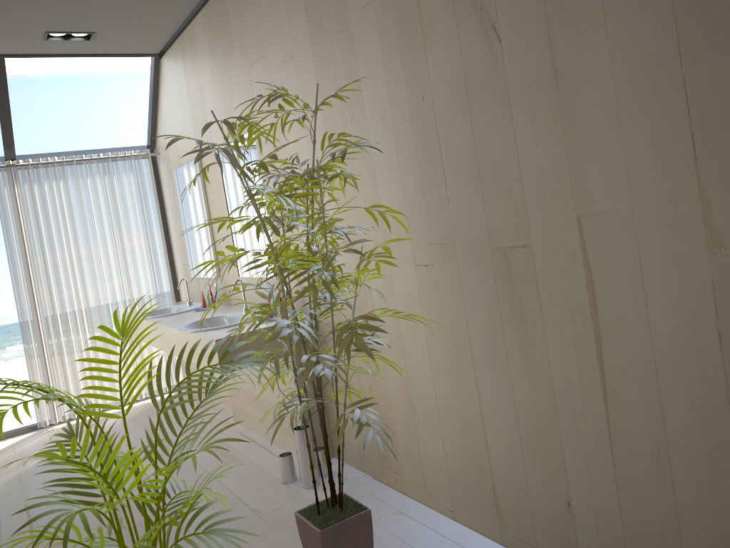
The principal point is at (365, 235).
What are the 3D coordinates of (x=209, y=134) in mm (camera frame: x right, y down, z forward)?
(-1056, -688, 4279)

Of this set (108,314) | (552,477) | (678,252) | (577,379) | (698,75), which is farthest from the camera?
(108,314)

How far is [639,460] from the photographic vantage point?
1.74 metres

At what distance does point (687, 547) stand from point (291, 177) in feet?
4.87

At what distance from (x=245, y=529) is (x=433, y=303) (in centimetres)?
132

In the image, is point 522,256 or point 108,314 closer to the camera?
point 522,256

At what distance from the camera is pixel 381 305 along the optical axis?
9.02 feet

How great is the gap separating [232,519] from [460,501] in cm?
100

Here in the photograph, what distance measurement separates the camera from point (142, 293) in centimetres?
529

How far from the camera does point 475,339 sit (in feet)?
7.37

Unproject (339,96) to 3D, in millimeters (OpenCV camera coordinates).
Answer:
(-91, -499, 2262)

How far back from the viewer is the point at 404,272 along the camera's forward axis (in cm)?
256

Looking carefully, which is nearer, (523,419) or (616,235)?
(616,235)

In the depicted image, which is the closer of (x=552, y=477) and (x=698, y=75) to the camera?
(x=698, y=75)

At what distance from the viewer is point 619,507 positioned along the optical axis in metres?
1.82

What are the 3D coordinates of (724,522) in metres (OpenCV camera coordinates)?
(0.88, 0.70, 1.55)

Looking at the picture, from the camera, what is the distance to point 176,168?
5.06 meters

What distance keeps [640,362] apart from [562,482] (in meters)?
0.55

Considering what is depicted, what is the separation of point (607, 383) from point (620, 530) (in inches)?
17.3

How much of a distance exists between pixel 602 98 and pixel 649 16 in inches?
8.9

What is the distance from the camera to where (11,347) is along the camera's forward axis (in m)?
13.8

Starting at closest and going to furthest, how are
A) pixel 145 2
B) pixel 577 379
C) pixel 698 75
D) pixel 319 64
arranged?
pixel 698 75, pixel 577 379, pixel 319 64, pixel 145 2

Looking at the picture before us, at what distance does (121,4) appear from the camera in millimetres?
3838
